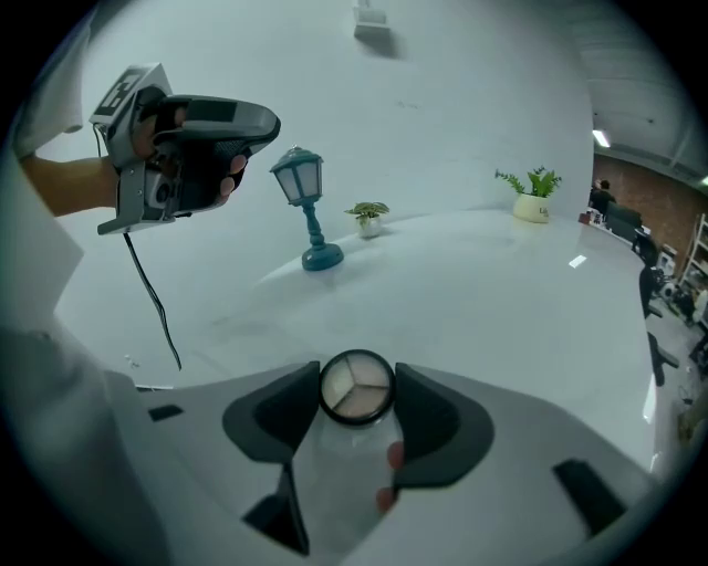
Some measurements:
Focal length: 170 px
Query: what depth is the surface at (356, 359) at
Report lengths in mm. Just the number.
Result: 99
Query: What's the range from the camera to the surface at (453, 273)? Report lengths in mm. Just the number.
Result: 207
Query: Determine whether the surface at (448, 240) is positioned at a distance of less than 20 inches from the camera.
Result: yep
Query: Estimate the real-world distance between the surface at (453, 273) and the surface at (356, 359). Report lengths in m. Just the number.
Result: 0.179
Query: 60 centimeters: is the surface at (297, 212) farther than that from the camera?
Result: nope
